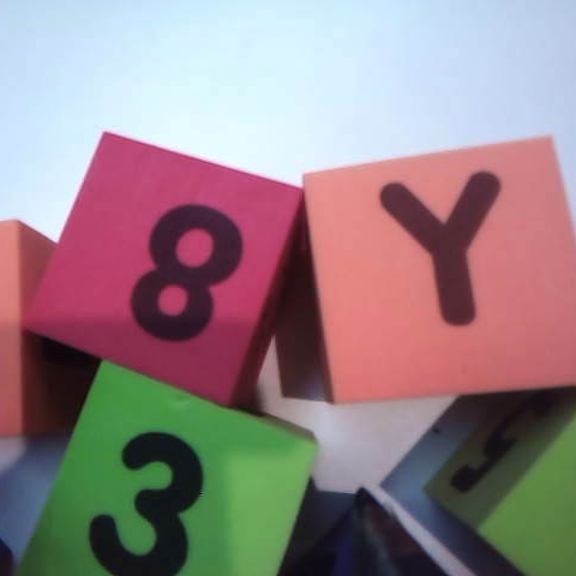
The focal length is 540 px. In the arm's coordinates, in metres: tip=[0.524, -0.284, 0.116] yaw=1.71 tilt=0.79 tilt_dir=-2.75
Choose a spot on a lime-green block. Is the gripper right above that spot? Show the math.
Lime-green block: at (235, 468)
Going straight down, the gripper lands at: (182, 497)
Offset right in the picture: about 0.011 m
Offset up in the picture: about 0.007 m
Picture right, in the arm's axes = (cos(yaw), sin(yaw)) = (cos(1.71), sin(1.71)) = (-0.139, 0.990)
Picture up, in the arm's axes = (-sin(yaw), cos(yaw)) = (-0.990, -0.139)
Move = offset right * picture right + offset up * picture up = 0.011 * (-0.139, 0.990) + 0.007 * (-0.990, -0.139) = (-0.008, 0.010) m
Target = tip + move = (0.524, -0.284) + (-0.008, 0.010) = (0.516, -0.274) m
Length of the move = sqrt((-0.008)^2 + 0.010^2) = 0.013 m
Lined up (within 0.02 m)? 0.013 < 0.02, so yes
